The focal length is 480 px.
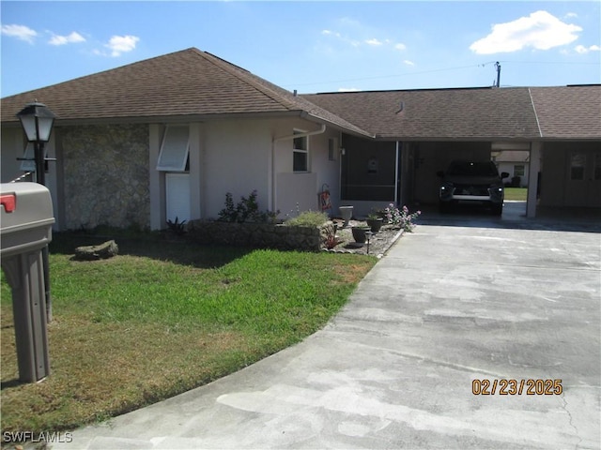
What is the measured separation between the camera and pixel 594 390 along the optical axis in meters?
4.10

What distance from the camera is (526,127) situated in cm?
1609

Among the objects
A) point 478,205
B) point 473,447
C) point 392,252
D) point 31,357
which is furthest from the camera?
point 478,205

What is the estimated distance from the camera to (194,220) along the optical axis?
34.8ft

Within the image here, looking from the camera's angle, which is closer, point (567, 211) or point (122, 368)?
point (122, 368)

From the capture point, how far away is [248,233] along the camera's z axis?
1011cm

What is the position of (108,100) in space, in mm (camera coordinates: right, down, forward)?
(-4827, -3127, 12094)

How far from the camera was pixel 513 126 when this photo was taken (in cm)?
1630

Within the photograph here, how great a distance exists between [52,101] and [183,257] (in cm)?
705

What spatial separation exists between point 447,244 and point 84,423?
29.7ft

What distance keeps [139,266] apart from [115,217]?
4.11 meters

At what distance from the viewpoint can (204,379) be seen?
4160 mm

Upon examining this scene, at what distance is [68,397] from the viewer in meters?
3.76

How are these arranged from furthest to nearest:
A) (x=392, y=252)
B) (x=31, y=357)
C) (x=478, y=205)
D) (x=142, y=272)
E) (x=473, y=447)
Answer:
1. (x=478, y=205)
2. (x=392, y=252)
3. (x=142, y=272)
4. (x=31, y=357)
5. (x=473, y=447)

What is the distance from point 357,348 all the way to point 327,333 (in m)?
0.49

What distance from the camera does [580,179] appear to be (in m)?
20.4

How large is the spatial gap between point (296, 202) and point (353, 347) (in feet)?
24.9

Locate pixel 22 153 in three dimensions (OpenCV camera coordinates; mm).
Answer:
(-7496, -1934, 12953)

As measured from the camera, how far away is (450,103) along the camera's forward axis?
19297mm

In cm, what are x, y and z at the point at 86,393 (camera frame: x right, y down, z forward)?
(-169, 133, 381)

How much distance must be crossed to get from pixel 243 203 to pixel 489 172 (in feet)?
34.5

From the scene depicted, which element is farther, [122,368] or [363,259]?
[363,259]

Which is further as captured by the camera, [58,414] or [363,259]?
[363,259]
